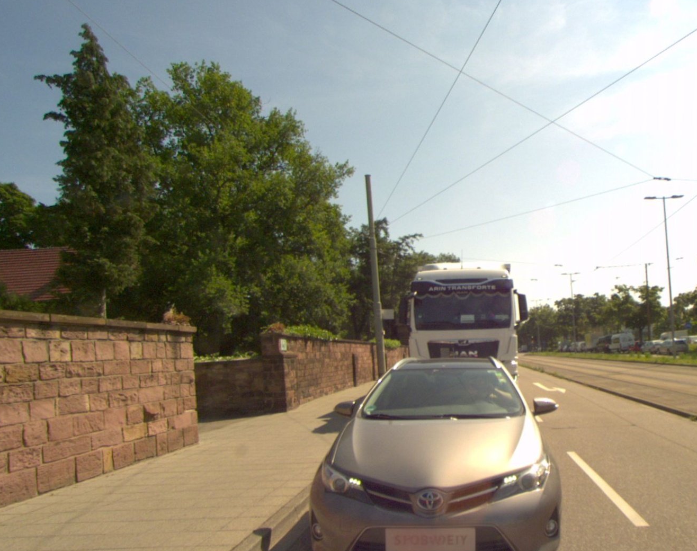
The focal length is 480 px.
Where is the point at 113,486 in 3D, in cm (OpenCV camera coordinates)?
(-282, 268, 661)

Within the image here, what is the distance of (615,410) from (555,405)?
5.96 feet

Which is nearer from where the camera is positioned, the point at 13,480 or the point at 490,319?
the point at 13,480

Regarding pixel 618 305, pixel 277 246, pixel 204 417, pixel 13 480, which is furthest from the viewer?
pixel 618 305

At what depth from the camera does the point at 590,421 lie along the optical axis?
9.21 meters

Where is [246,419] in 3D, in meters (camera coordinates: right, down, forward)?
(-2.48, 3.75, 13.06)

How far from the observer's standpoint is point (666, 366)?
2288cm

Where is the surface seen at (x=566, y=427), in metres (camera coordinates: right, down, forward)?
(4.39, 3.02, 8.74)

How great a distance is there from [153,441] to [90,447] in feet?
3.75

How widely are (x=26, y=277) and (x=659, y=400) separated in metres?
47.8

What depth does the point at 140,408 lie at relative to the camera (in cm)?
754

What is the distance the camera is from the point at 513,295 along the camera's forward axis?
10356mm

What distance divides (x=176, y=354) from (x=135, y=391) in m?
1.14

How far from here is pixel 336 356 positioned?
717 inches

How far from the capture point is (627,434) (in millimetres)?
7581

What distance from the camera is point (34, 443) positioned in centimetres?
594

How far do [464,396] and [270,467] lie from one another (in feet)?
11.6

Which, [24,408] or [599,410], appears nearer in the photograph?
[24,408]

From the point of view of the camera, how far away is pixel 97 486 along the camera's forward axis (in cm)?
656

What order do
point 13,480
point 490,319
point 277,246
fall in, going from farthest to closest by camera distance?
1. point 277,246
2. point 490,319
3. point 13,480

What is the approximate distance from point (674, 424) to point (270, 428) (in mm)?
8759

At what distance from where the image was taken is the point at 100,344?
7.06 metres

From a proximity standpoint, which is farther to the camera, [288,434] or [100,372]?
[288,434]
